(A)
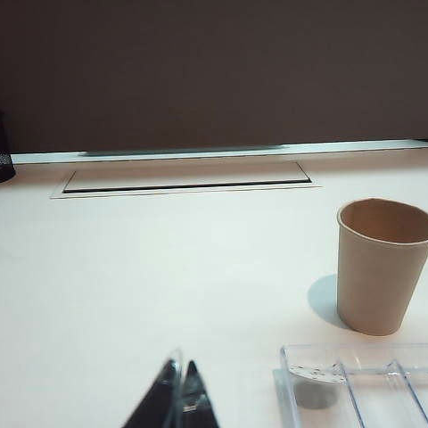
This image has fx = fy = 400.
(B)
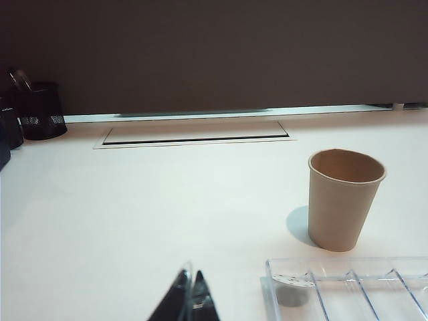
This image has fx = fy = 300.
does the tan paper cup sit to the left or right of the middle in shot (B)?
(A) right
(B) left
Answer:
A
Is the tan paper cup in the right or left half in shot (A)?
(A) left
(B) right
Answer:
B
